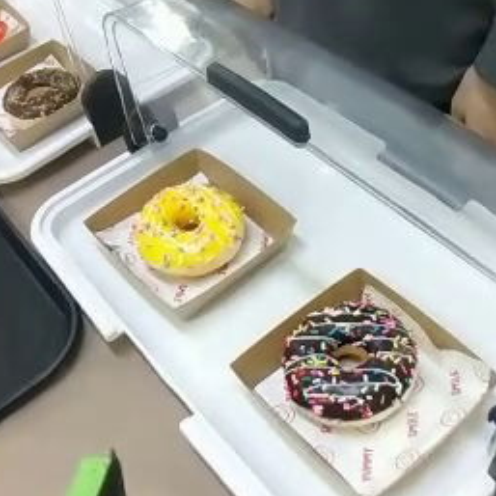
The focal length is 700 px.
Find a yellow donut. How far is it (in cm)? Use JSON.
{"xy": [190, 228], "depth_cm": 59.6}
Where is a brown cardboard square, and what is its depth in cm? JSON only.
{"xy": [257, 203], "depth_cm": 59.3}
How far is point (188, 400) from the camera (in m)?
0.48
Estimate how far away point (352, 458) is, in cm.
44.5
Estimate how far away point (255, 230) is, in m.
0.59
